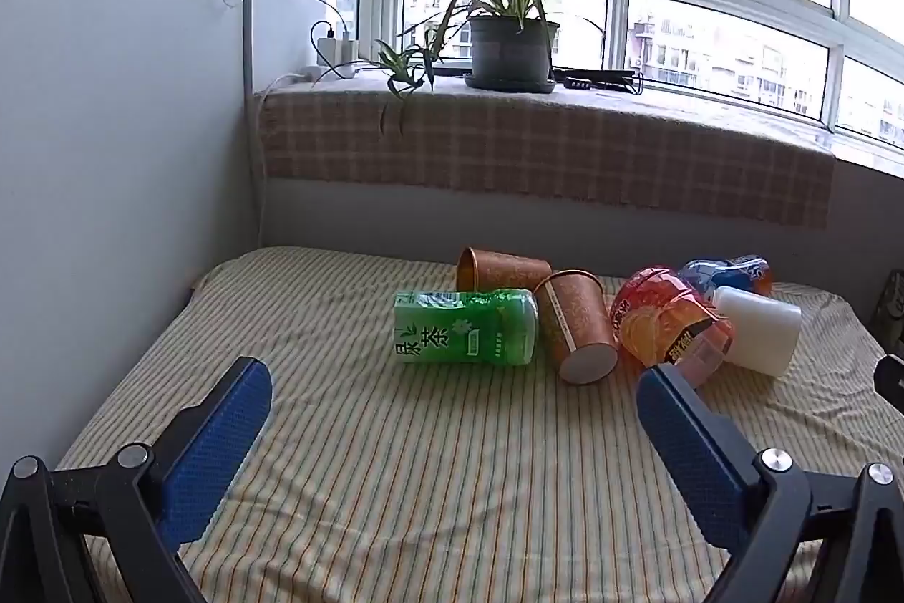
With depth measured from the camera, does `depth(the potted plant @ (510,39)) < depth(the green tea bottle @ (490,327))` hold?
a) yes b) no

b

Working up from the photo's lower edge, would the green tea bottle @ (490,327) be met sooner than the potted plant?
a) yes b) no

a

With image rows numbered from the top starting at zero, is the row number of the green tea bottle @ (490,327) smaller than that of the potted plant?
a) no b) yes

a

